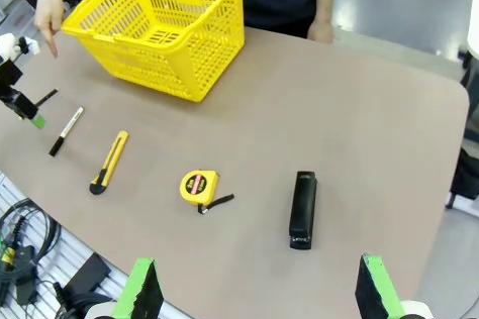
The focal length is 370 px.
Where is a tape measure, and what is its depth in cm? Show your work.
Position in the image: (199, 184)
Edge pixels: (191, 172), (214, 205)
Apparent size = √((214 - 191)² + (205 - 172)²) = 40 px
Real size ≈ 7.0 cm
Distance from the camera = focal length · real size / apparent size = 370 · 7.0 / 40 = 64.8 cm
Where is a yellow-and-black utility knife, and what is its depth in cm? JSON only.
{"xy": [98, 185], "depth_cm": 66.2}
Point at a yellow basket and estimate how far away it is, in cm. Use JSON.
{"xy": [161, 23], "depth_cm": 89.1}
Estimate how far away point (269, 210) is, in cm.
58.6
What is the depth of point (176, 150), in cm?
68.3
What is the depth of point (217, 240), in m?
0.574
